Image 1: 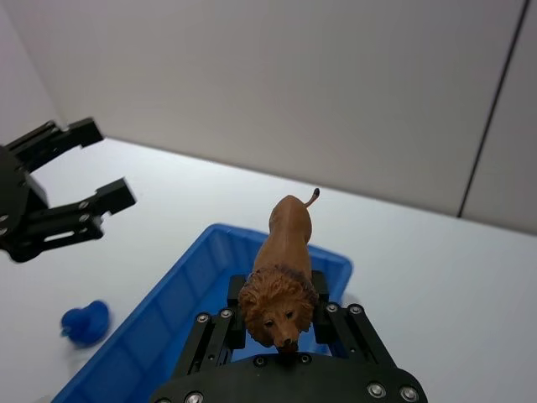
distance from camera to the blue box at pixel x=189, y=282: 37 centimeters
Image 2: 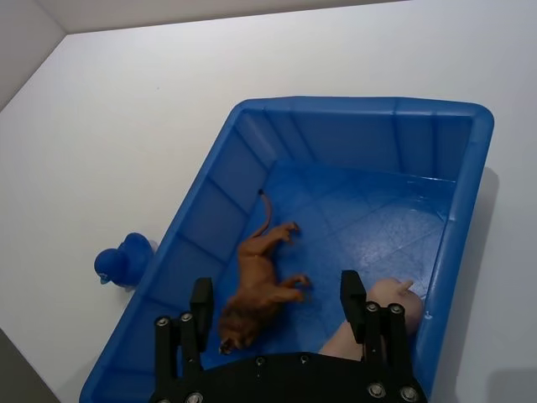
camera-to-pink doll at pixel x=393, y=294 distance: 19 centimeters
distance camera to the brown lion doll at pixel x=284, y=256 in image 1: 15 centimeters
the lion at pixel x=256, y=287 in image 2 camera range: 23 centimeters
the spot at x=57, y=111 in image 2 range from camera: 57 centimeters
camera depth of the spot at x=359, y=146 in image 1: 49 centimeters
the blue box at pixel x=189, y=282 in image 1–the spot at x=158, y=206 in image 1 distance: 23 centimeters
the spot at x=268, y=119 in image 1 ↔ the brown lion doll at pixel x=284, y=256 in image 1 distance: 42 centimeters
